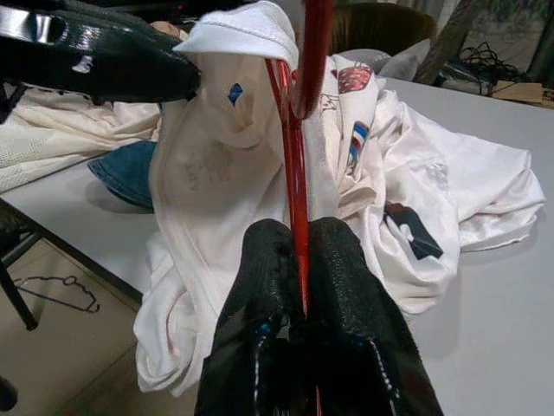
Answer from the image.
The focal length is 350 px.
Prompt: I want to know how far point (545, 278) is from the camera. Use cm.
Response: 29.0cm.

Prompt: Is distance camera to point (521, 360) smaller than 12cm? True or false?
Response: False.

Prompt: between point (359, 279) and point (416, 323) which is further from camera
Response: Point (416, 323).

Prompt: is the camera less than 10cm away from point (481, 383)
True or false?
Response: False.

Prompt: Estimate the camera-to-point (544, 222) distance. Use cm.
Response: 35.4cm.

